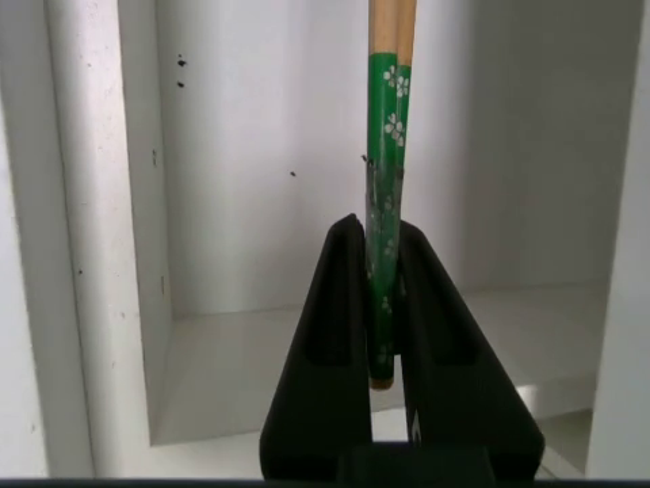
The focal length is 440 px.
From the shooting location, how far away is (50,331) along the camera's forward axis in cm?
12.4

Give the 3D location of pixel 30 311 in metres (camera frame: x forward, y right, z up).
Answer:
(0.113, -0.074, -0.017)

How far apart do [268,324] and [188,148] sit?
0.390 feet

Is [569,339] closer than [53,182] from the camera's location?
No

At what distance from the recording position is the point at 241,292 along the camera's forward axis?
295mm

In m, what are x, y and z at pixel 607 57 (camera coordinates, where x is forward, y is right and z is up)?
(0.322, 0.214, 0.141)

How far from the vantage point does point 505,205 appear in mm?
330

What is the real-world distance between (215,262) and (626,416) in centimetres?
23.1

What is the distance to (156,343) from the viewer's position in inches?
7.47

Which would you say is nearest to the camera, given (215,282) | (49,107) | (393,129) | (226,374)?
(393,129)

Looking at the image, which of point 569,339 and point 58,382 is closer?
point 58,382

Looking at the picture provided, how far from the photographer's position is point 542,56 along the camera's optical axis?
31.5 centimetres

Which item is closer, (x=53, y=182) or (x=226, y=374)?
(x=53, y=182)

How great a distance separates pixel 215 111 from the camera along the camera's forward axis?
0.896ft

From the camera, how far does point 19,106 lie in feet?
0.36

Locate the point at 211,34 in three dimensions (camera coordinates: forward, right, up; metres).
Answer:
(0.265, -0.068, 0.125)

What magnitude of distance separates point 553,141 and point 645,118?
0.22 m

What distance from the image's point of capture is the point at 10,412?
11.5cm

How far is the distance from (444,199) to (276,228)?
123 mm

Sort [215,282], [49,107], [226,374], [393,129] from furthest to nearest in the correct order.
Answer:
[215,282], [226,374], [49,107], [393,129]

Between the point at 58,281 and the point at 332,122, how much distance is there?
0.20 meters

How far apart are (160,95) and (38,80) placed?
0.15 metres

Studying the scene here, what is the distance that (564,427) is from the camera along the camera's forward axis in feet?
0.65
